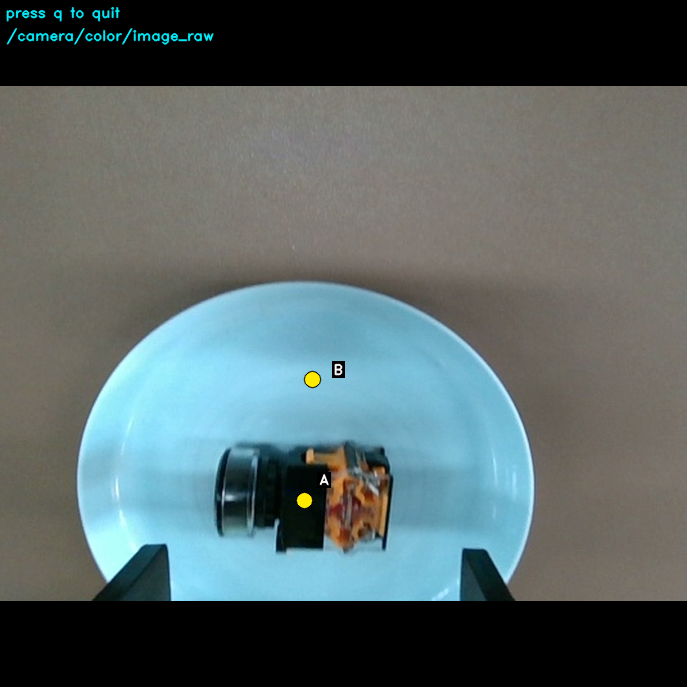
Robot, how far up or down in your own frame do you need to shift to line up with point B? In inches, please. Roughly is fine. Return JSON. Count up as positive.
{"up_in": 2}
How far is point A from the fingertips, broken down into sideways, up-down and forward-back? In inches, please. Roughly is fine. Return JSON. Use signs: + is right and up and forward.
{"right_in": 0, "up_in": 0, "forward_in": 1}
